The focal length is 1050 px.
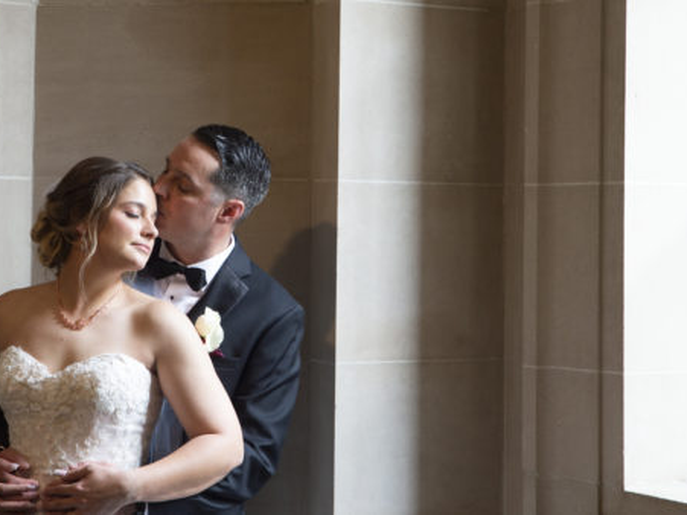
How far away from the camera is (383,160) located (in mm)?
2791

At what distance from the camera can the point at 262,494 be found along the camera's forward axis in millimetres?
2889

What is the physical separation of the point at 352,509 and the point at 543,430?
21.4 inches

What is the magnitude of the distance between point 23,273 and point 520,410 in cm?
138

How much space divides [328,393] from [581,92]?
102 centimetres

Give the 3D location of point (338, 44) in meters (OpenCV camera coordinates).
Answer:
(-0.01, -0.55, 2.75)

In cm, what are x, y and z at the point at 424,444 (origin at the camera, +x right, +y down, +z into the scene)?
(22, 51, 288)

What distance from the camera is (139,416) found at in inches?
77.5

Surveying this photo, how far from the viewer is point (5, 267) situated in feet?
8.99

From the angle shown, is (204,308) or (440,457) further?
(440,457)

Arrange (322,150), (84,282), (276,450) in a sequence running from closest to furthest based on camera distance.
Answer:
1. (84,282)
2. (276,450)
3. (322,150)

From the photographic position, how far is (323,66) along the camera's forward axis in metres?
2.84

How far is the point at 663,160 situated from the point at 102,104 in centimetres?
147

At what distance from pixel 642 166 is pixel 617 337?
1.41ft

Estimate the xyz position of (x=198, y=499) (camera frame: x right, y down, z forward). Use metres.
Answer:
(-0.31, 0.52, 2.26)

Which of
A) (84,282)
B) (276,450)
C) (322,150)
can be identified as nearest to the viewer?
(84,282)

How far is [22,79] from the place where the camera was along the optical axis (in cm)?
276

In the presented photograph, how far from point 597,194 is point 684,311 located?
0.38 meters

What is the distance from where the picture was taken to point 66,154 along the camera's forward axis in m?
2.80

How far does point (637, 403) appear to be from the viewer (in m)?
2.66

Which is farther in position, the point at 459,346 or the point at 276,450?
the point at 459,346

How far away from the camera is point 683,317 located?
2.72 metres

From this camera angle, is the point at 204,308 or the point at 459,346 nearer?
the point at 204,308
